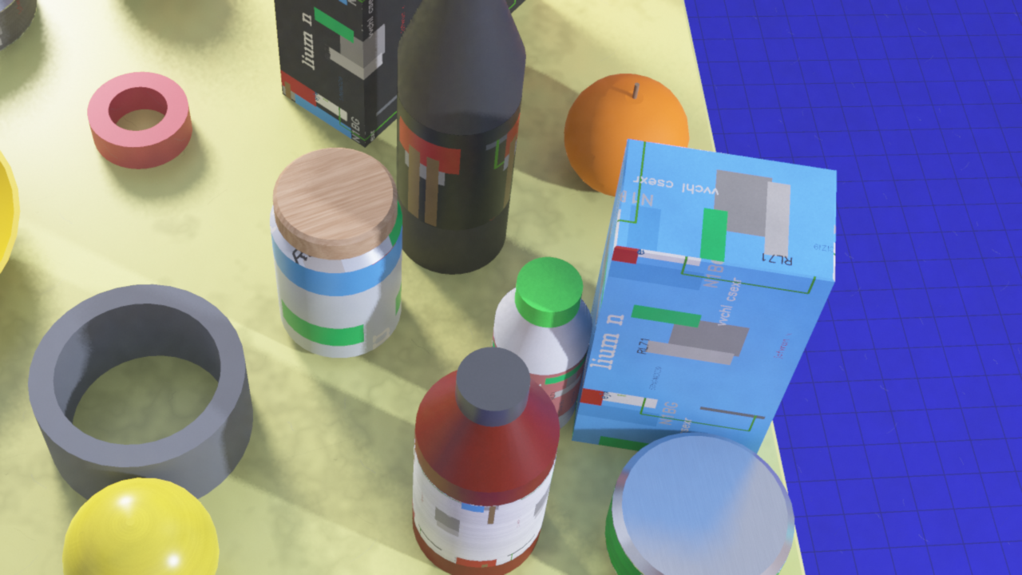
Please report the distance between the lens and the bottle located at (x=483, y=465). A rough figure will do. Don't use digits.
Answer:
sixty centimetres
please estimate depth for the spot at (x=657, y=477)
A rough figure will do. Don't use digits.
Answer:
sixty-seven centimetres
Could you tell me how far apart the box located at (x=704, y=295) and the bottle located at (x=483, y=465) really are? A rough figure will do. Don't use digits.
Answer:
twelve centimetres
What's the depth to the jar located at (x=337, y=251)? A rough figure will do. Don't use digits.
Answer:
sixty-six centimetres
